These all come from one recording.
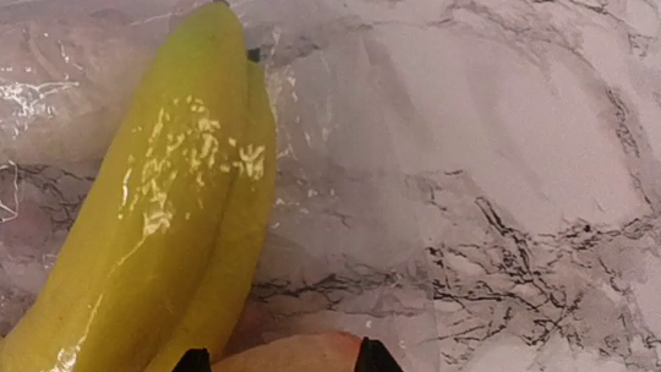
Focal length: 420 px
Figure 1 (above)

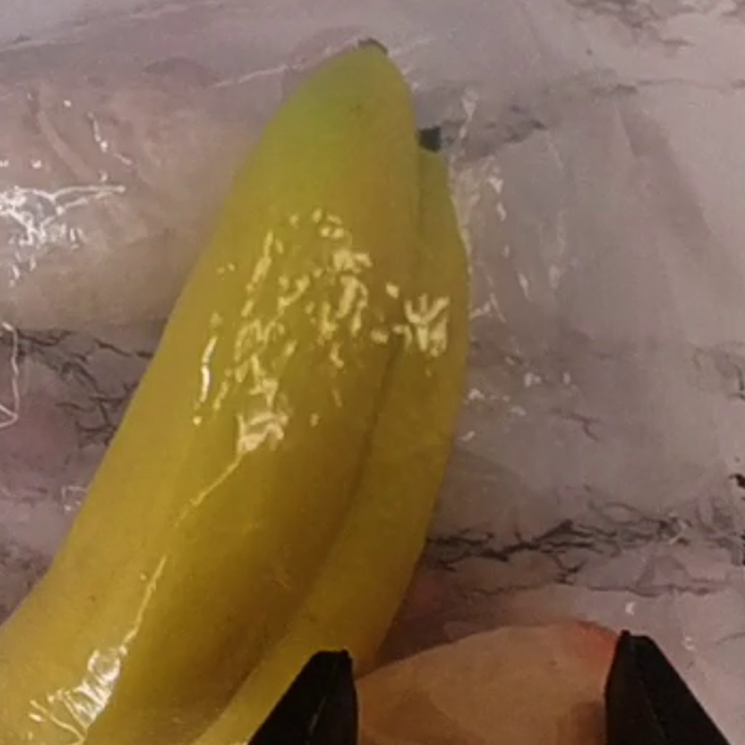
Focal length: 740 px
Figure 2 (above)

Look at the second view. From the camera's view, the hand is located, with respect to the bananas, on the right.
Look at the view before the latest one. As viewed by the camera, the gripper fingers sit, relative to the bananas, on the right.
